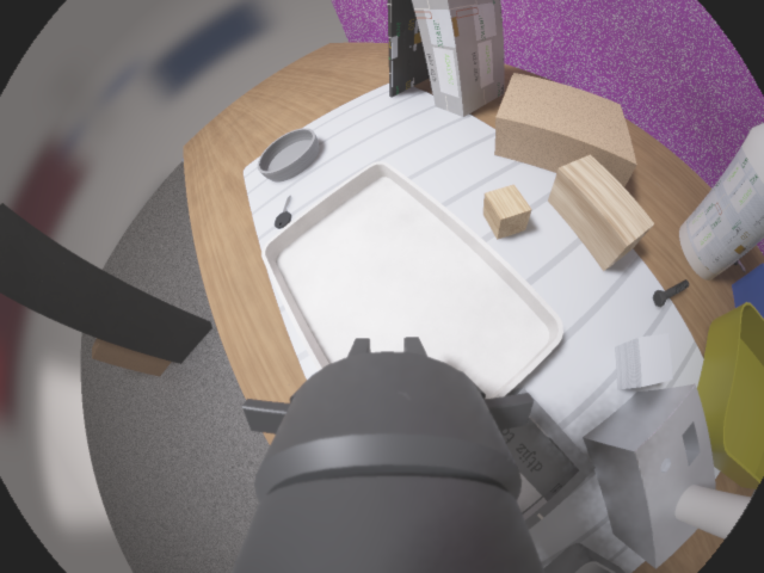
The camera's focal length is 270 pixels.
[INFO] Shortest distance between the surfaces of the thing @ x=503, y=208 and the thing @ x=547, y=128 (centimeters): 6.2 cm
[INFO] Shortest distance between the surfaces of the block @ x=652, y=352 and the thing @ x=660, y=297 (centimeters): 3.5 cm
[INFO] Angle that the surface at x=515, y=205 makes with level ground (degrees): 0°
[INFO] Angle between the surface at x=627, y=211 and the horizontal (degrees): 0°
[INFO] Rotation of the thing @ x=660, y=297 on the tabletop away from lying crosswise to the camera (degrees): 10°
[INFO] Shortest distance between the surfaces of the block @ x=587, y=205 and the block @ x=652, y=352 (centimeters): 6.1 cm
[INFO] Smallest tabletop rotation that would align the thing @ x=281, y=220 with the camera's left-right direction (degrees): 86°
